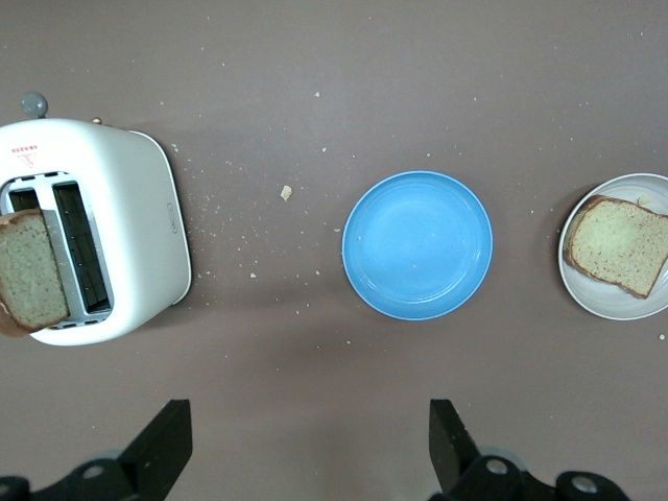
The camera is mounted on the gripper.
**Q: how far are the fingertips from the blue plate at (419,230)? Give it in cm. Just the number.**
41.2

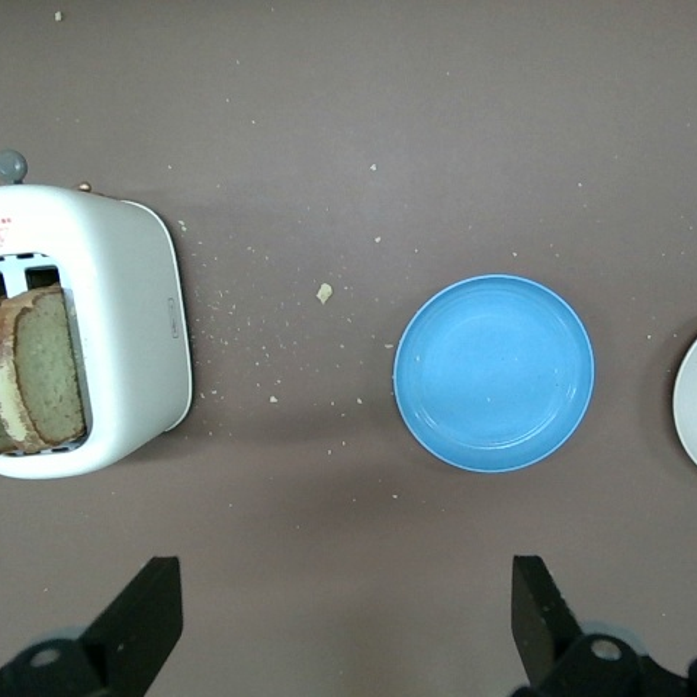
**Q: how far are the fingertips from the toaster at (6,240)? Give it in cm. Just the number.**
38.4

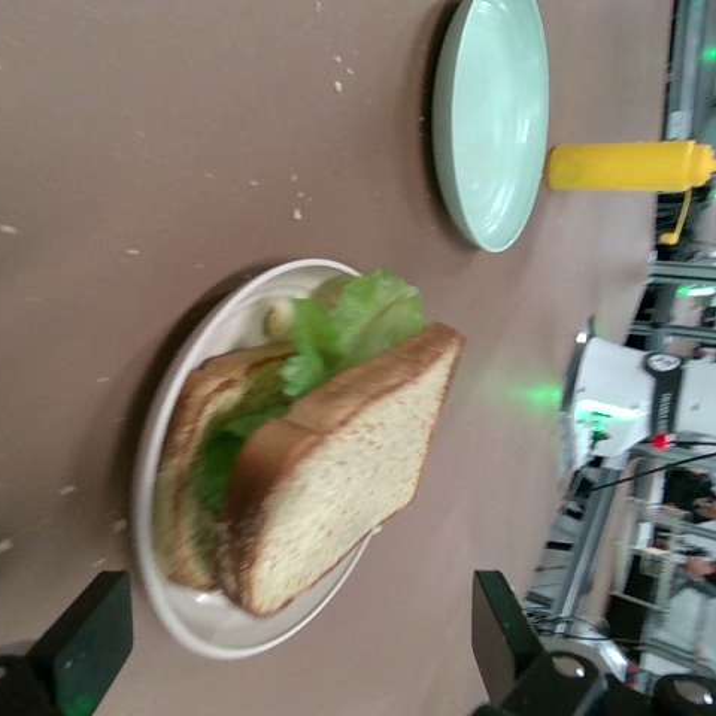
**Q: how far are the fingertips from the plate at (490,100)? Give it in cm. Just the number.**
43.5

